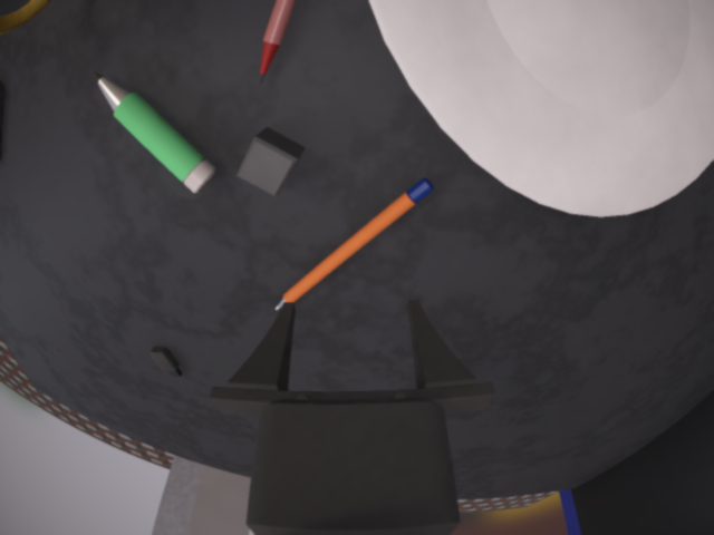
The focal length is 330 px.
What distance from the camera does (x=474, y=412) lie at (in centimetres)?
30.3

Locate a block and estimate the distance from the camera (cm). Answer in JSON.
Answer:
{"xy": [270, 161], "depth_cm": 13.8}

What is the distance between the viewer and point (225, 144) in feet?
0.506

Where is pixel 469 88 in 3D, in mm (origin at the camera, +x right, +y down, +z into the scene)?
(47, -76, 122)

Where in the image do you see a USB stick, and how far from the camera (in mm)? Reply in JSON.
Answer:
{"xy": [166, 360], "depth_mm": 253}

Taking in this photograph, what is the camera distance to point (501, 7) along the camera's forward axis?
10.6 cm

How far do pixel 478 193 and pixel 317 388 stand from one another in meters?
0.209

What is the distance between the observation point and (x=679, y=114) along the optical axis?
4.47 inches

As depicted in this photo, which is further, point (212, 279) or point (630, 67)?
point (212, 279)

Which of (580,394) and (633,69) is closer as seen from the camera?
(633,69)

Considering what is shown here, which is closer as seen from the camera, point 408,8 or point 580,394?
point 408,8

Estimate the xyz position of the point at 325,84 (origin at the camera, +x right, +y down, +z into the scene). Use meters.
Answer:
(-0.015, -0.084, 0.137)

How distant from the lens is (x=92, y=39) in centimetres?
11.1

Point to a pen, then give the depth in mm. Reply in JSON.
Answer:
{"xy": [359, 240], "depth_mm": 178}

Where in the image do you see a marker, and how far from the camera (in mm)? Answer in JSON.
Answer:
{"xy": [157, 135], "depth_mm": 135}

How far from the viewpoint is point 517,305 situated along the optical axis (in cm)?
21.4

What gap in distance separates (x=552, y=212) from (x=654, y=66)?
11.2 centimetres

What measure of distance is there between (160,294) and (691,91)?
38.3 centimetres

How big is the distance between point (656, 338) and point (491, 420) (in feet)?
0.665

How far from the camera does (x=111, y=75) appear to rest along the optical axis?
4.95 inches

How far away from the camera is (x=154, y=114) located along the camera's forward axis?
0.439 feet
